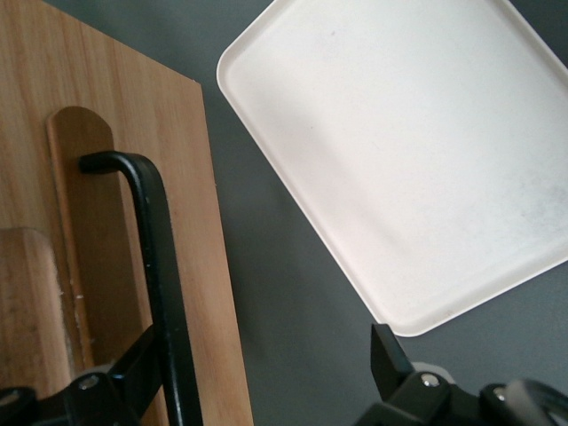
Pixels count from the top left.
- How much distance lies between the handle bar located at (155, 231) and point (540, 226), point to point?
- It comes to 34.1 centimeters.
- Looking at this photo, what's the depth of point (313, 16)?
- 37.0 centimeters, roughly.
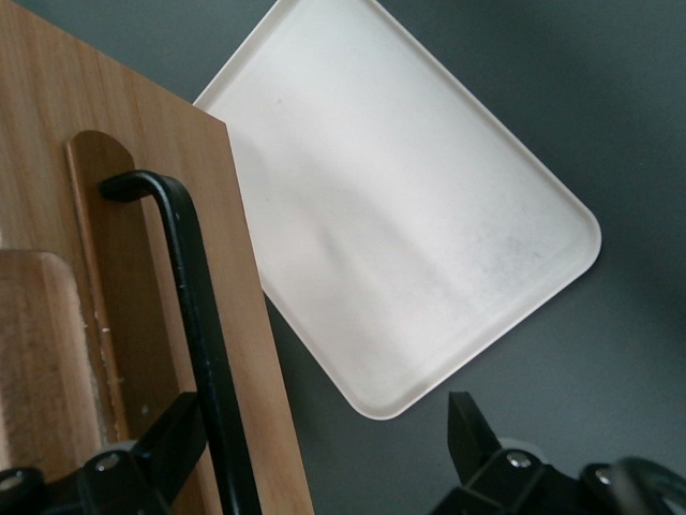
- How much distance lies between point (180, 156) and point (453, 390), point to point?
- It comes to 29.9 centimeters.
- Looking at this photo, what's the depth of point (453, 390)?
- 37.3 centimeters, roughly.
